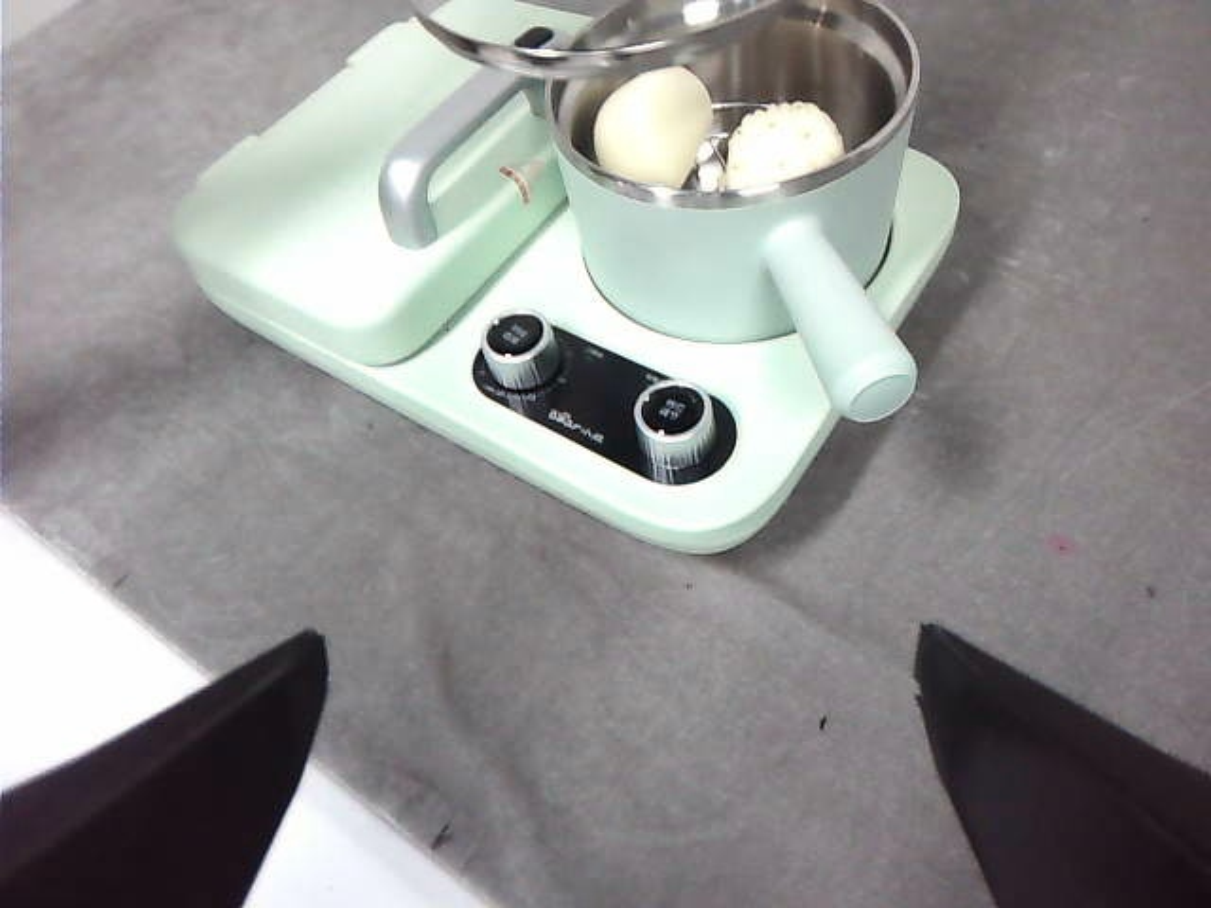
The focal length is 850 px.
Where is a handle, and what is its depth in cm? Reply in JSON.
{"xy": [863, 364], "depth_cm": 29.3}
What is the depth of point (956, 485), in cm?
39.8
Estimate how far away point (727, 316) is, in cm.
37.6
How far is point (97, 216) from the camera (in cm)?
60.7
